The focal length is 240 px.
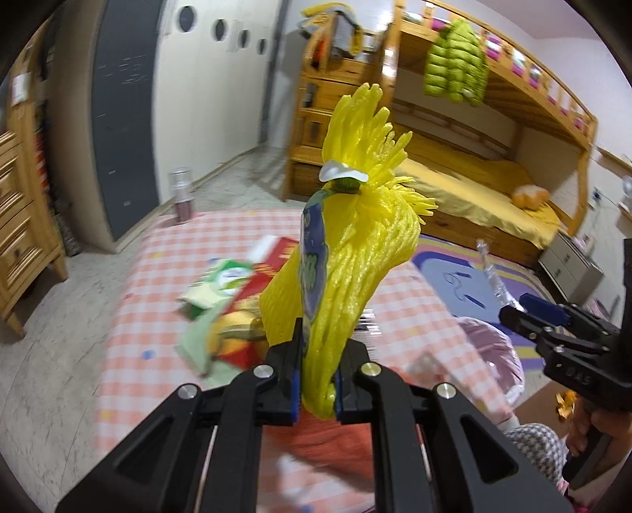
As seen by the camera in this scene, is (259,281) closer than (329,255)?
No

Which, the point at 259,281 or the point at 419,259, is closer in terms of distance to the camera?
the point at 259,281

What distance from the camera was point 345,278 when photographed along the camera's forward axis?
89 millimetres

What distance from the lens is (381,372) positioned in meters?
0.071

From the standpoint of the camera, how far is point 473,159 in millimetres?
2005

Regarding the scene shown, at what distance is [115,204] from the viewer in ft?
2.501

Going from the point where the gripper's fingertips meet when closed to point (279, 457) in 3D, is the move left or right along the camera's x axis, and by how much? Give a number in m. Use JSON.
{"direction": "left", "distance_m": 0.028}

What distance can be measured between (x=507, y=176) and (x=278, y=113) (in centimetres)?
261.2

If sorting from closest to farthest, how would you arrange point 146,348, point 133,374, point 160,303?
point 133,374 → point 146,348 → point 160,303

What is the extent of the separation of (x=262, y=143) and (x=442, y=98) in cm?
205.2

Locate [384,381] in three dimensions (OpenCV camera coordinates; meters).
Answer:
(0.021, 0.035, 0.066)

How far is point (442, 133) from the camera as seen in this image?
6.982ft

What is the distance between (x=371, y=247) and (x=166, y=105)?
133.1 cm

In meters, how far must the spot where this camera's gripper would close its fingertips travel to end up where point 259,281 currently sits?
0.133

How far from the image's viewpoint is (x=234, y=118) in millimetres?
1586

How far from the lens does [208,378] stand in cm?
19.0

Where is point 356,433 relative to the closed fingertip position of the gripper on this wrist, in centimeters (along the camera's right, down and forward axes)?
(3.5, 10.7, 4.0)

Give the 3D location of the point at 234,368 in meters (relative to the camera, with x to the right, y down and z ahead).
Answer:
(-0.072, 0.091, 0.195)

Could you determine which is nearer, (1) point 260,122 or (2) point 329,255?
(2) point 329,255

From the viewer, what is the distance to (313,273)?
92 millimetres

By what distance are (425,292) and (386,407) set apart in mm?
320

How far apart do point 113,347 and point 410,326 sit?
352mm

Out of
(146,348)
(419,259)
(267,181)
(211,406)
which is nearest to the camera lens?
(211,406)

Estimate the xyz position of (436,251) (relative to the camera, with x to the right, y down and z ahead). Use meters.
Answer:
(0.697, -0.086, 1.275)

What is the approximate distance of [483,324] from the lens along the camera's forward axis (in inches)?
19.87

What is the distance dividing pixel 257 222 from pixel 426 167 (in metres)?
1.409

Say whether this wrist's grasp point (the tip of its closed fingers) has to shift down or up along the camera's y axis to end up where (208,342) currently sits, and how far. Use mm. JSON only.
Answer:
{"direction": "down", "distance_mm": 34}
